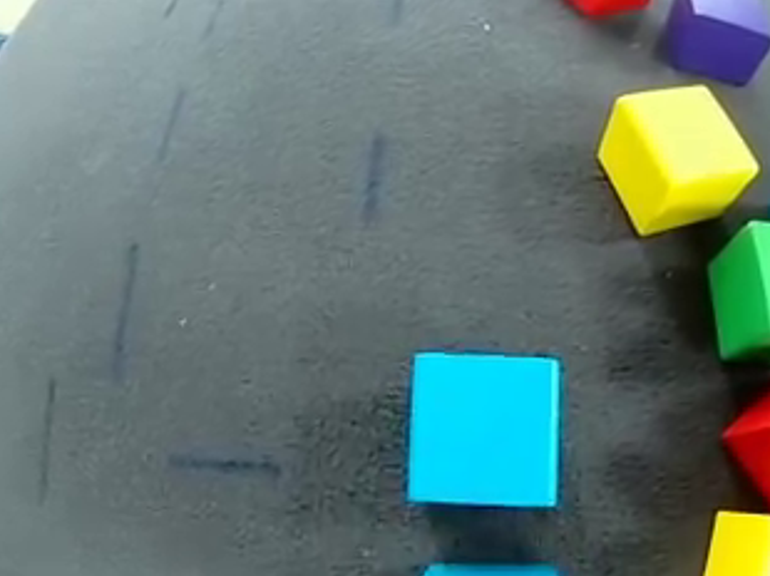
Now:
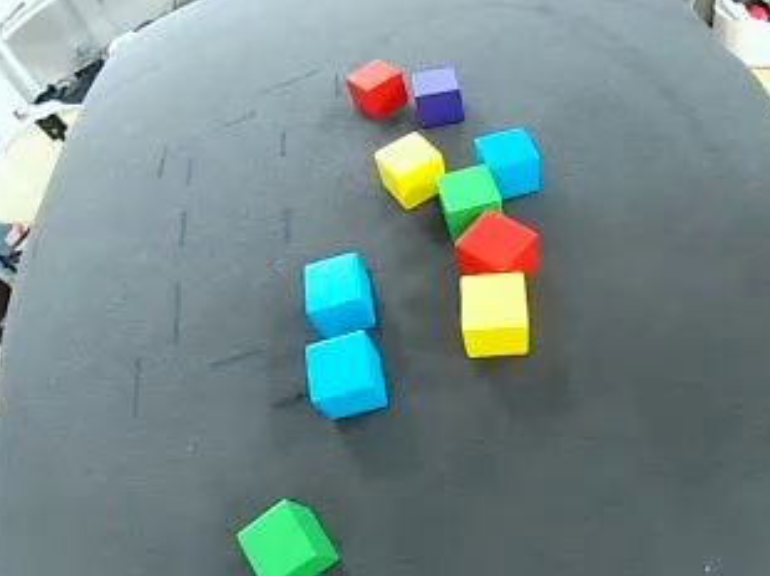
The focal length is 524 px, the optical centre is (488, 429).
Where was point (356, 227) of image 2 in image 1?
[516, 226]
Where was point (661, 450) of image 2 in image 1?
out of view
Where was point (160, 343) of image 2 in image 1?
[89, 363]
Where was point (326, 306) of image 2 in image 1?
[459, 496]
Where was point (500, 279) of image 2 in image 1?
out of view
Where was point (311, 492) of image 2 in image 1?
out of view
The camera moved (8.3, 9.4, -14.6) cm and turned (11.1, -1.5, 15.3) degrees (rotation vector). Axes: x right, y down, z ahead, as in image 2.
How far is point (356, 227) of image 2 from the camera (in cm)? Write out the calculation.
In image 1: (516, 226)
Lens distortion: too large to triangulate
Depth by eye ~ 29.5 cm
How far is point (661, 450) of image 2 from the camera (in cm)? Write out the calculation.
In image 1: out of view, so can't triangulate
Depth by eye ~ 24.2 cm
